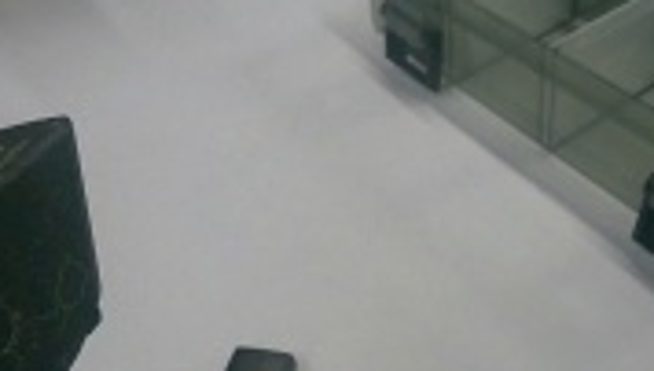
Question: Work out how far pixel <86, 5> is from the camera's viewpoint. Use cm.
Answer: 35.2 centimetres.

Question: Please compare pixel <20, 174> and pixel <192, 310> and say which is nearer to the camera.
Answer: Pixel <20, 174>.

Question: Give the depth of pixel <321, 244> relative to the camera. Use cm.
Answer: 23.7 centimetres.

Question: distance from camera to pixel <409, 108>, in cm?
Answer: 27.6 centimetres.

Question: Estimate depth: pixel <97, 82>. Use cm.
Answer: 31.0 centimetres.

Question: What's the straight distance from pixel <192, 310> over to pixel <321, 244>, in cm?
Answer: 4.0 centimetres.

